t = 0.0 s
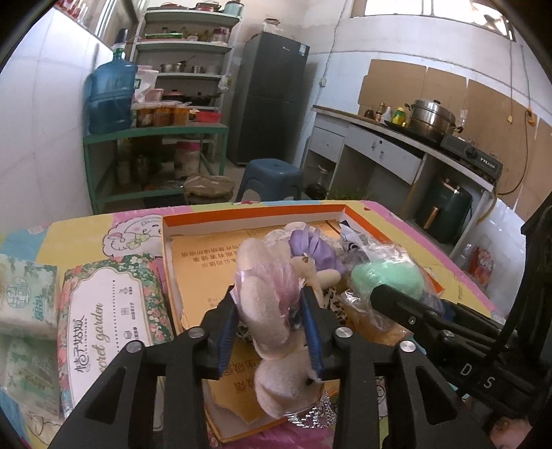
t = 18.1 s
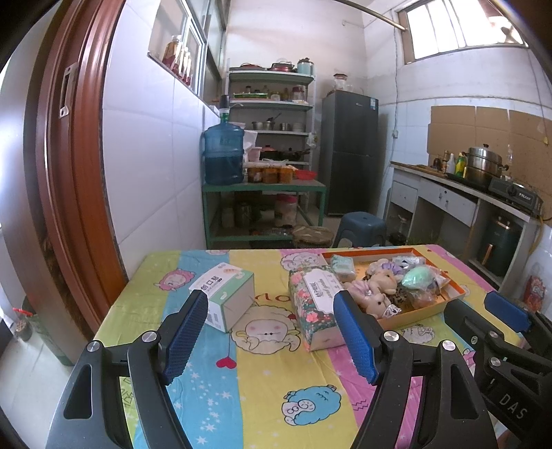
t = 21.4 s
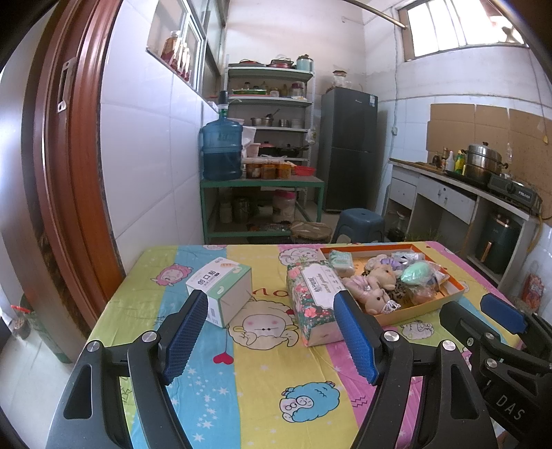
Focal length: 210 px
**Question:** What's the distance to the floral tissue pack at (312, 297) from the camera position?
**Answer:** About 11.5 inches

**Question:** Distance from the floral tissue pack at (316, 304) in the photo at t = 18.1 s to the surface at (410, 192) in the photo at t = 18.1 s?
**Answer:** About 55.3 inches

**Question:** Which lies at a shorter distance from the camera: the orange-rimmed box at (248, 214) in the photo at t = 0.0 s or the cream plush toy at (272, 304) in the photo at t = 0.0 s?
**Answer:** The cream plush toy

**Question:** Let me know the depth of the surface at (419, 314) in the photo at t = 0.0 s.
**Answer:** About 3.8 inches

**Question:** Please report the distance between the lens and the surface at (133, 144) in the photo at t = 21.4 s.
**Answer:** About 16.9 inches

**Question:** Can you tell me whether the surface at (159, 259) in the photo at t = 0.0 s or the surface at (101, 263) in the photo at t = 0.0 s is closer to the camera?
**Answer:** The surface at (101, 263) in the photo at t = 0.0 s

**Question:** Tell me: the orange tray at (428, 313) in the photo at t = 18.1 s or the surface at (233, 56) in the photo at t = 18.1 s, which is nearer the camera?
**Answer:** The orange tray at (428, 313) in the photo at t = 18.1 s

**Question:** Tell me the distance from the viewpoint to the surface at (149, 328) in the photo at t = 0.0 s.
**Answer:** About 3.8 inches

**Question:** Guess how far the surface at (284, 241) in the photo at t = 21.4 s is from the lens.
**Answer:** About 65.8 inches

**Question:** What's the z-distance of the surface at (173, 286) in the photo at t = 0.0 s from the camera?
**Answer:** About 7.0 inches

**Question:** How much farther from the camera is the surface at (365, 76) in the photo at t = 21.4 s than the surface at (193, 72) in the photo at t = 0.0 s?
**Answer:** 22.4 inches

